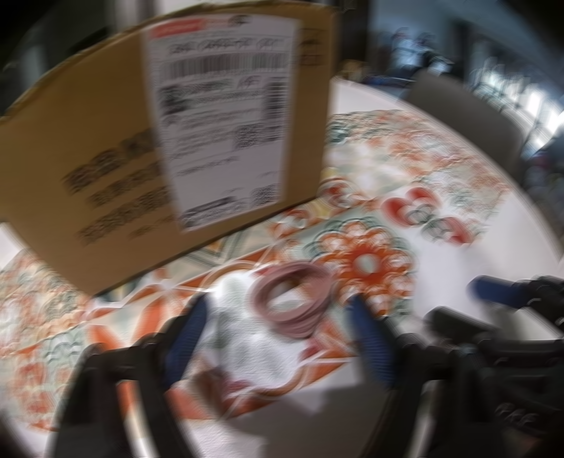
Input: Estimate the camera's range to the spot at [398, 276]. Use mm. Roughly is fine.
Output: Approximately 139mm.
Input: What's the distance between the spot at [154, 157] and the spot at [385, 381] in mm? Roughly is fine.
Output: Approximately 142mm.
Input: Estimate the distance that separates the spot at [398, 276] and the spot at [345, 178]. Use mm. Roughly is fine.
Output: Approximately 112mm.
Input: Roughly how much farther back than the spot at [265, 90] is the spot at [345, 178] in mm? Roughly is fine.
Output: Approximately 112mm.
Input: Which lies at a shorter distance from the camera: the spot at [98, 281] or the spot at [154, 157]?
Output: The spot at [154, 157].
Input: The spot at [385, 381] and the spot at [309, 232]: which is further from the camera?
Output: The spot at [309, 232].
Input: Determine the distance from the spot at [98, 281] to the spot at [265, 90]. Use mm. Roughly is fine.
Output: Approximately 171mm.
